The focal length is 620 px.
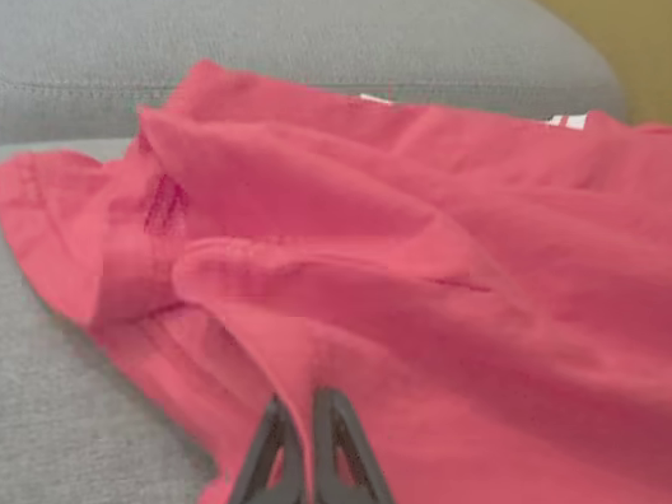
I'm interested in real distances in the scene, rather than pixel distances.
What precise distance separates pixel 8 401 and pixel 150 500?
0.049 meters

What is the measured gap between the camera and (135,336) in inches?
6.28

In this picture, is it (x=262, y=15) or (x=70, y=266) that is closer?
(x=70, y=266)

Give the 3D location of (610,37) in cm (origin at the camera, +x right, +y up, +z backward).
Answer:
(26.9, 20.8, -66.1)

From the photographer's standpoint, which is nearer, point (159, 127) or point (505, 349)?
point (505, 349)

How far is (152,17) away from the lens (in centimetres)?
47.7

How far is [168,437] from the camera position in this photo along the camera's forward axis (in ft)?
0.480

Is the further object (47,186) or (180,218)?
(47,186)

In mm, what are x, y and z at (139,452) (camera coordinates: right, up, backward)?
(-47, -48, -142)

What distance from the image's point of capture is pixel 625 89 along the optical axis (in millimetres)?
644

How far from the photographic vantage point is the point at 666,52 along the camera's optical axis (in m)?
0.600

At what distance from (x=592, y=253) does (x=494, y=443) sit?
0.225 feet

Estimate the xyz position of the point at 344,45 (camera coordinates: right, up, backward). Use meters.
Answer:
(0.005, 0.153, -0.499)

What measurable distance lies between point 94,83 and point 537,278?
0.354 meters

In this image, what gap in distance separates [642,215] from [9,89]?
0.398 meters

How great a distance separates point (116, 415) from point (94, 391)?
0.41 inches

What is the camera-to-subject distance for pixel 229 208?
182 millimetres

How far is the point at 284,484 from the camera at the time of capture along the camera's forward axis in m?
0.079

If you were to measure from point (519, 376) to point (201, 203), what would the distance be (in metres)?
0.101

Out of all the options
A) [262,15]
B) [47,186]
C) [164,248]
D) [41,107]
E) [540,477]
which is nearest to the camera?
[540,477]

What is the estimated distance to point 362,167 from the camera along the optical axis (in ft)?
0.629

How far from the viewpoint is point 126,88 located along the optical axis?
437 millimetres

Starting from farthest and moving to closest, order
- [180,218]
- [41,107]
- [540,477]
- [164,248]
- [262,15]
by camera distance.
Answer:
[262,15] → [41,107] → [180,218] → [164,248] → [540,477]
